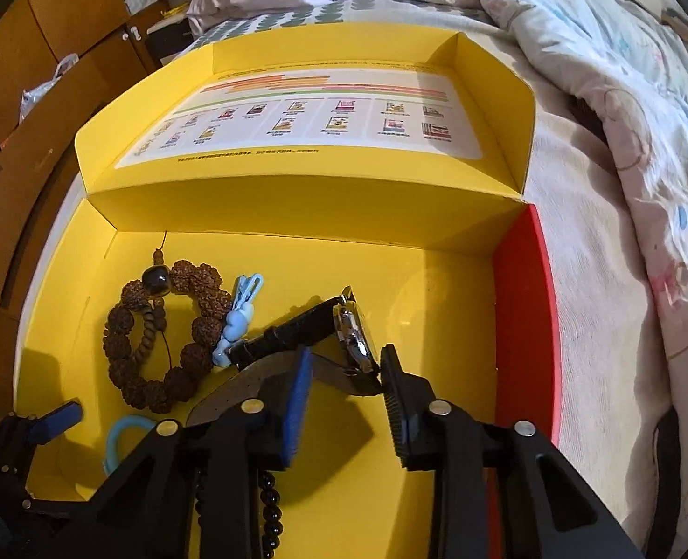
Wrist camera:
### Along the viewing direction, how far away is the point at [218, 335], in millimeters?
142 millimetres

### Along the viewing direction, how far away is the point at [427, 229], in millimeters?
156 millimetres

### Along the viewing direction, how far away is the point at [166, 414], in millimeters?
133 millimetres

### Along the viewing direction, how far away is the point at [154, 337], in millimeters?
157 millimetres

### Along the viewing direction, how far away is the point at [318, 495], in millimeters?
113 millimetres

